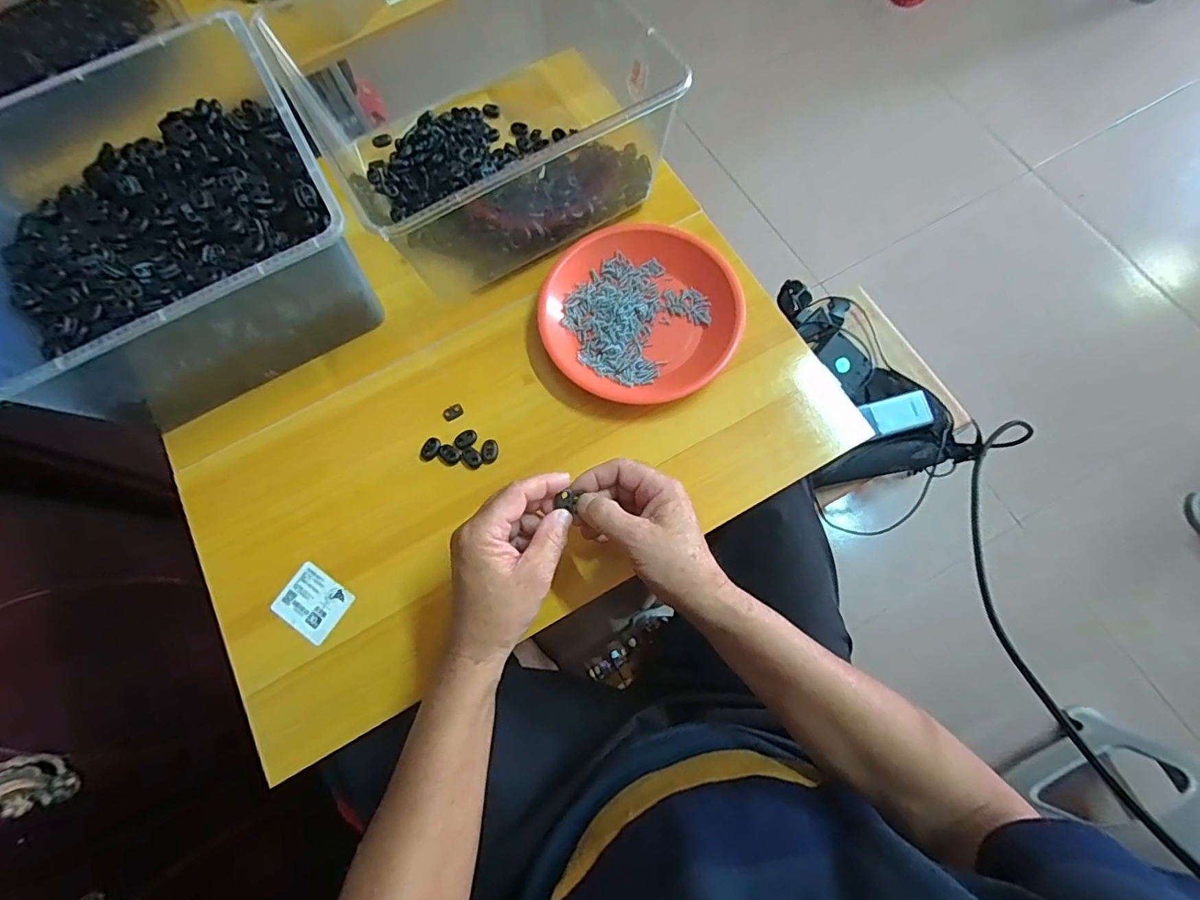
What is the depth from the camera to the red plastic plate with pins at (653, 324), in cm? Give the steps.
Edges: (535, 317), (746, 317)
Real span across the line of sight ≈ 20.6 cm
Apparent span = 746 - 535 = 211 px
Focal length ≈ 510 px
Depth = focal length · real span / apparent span = 510 · 20.6 / 211 = 49.8 cm
